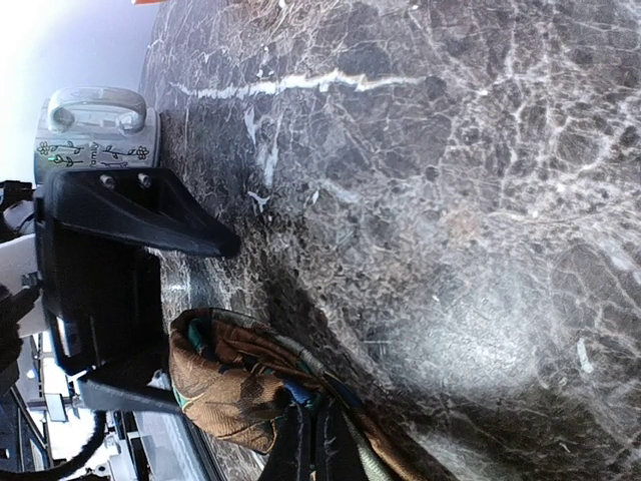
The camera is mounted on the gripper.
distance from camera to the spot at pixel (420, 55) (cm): 7.3
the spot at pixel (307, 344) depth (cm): 11.2
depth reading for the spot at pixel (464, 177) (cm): 6.7
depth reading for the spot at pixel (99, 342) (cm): 14.8
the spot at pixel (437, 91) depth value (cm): 7.0
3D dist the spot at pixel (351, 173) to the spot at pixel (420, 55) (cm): 3.8
